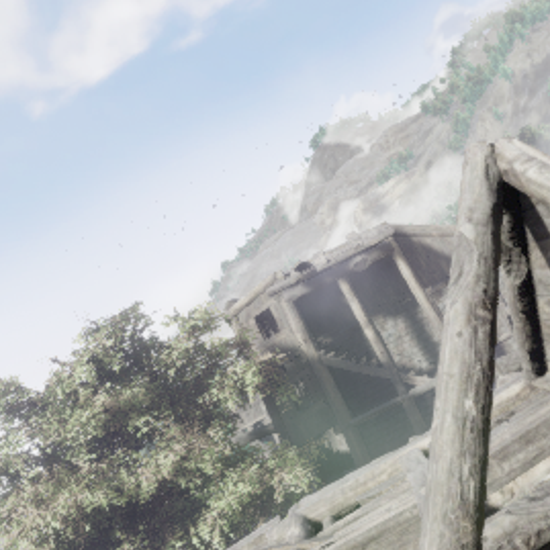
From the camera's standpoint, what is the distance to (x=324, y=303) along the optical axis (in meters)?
27.0

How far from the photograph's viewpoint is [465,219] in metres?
6.27

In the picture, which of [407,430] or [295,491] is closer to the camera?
[295,491]

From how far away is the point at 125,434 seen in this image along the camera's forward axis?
19.8 metres

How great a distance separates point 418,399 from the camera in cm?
2630

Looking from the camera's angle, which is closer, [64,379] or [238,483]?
[238,483]

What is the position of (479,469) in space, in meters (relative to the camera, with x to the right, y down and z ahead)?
(1.59, 1.45, 5.25)

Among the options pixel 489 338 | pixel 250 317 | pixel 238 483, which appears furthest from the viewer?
pixel 250 317

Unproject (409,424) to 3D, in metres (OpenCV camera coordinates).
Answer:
(5.31, 5.55, 26.31)

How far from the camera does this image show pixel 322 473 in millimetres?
29298

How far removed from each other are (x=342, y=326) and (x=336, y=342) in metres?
0.69

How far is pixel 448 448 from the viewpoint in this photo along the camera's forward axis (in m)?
5.32

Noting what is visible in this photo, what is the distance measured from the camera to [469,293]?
585 cm

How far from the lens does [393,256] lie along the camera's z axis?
24.6m

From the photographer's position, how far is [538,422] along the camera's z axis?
8647 mm

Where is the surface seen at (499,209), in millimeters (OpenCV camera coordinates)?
(2244, -665, 6333)

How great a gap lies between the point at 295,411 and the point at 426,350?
18.8ft

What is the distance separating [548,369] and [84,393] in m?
13.1

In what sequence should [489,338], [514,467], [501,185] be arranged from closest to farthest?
[489,338]
[501,185]
[514,467]

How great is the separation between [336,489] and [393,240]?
48.2 feet

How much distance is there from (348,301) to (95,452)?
9905 millimetres

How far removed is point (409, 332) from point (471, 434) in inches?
846
